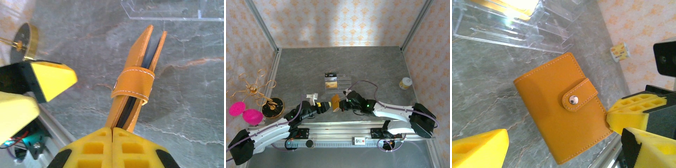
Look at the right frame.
What's the actual width across the card holder at [560, 112], in millimeters? Digits only.
Answer: 75
What's the camera's distance to the card holder at [560, 112], in millimeters? Digits only.
Answer: 147
